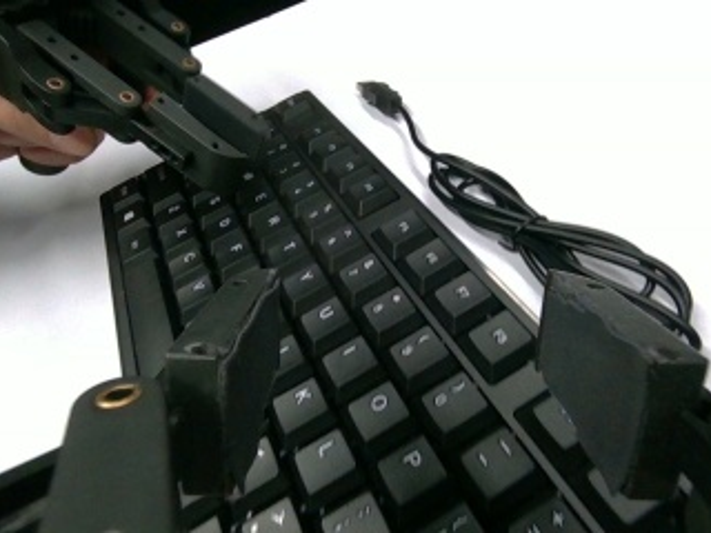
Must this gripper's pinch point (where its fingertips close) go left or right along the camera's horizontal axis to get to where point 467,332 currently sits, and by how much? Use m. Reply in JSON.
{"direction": "right", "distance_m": 0.024}

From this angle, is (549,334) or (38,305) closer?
(549,334)

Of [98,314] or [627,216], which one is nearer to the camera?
[627,216]

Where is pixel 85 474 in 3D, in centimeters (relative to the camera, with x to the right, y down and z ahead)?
(-2.9, 2.2, 5.2)

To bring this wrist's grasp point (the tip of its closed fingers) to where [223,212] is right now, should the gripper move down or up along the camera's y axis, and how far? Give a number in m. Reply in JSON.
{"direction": "up", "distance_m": 0.031}

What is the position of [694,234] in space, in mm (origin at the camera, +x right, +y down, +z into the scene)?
(123, -12, 172)

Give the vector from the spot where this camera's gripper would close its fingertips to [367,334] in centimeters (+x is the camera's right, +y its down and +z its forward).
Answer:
(-0.6, 1.6, 4.6)

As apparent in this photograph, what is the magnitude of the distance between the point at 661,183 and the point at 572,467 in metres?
0.133

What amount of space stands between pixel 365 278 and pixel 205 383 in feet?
0.341

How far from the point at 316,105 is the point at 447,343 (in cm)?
16.5

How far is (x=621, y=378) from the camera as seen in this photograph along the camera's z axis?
7.1 centimetres

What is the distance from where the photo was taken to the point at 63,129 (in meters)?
0.187

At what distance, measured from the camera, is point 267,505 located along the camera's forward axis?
0.418 ft

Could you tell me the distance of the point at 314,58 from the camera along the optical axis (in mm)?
338

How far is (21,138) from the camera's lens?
8.80 inches

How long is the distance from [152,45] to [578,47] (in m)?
0.224

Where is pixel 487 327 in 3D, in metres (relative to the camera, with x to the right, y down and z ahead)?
(0.039, 0.018, 0.141)

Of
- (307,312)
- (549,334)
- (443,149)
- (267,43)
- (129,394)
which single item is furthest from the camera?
(267,43)

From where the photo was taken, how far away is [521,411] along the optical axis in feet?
0.414

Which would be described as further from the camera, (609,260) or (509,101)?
(509,101)

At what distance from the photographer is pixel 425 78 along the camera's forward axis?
287 mm

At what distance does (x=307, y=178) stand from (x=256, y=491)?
13.0 centimetres

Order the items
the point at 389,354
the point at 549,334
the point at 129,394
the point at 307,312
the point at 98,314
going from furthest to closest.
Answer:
the point at 98,314 → the point at 307,312 → the point at 389,354 → the point at 549,334 → the point at 129,394

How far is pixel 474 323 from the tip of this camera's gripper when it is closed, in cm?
4.6

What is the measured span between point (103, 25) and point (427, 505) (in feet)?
0.729

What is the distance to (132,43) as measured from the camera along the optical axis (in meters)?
0.206

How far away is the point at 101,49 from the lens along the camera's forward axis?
0.702 feet
